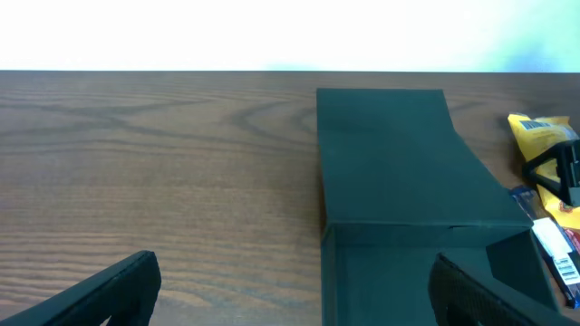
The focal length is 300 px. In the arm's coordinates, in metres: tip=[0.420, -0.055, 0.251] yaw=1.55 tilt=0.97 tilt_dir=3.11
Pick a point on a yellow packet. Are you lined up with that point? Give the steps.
Yellow packet: pixel (538, 132)
Spot straight below the gripper: (287, 310)
Error right in the picture ≈ 0.325 m
Error up in the picture ≈ 0.206 m
Picture right, in the arm's axes = (cos(yaw), sin(yaw)) = (cos(1.55), sin(1.55)) = (0.021, 1.000)
Picture up, in the arm's axes = (-sin(yaw), cos(yaw)) = (-1.000, 0.021)
Move = error right · picture right + error up · picture up = 0.325 · (0.021, 1.000) + 0.206 · (-1.000, 0.021) = (-0.199, 0.329) m
Target = tip + move = (0.420, -0.055) + (-0.199, 0.329) = (0.221, 0.274) m
Distance to move = √((-0.199)² + 0.329²) = 0.385 m
Lined up (within 0.02 m)? 0.385 ≥ 0.02, so no
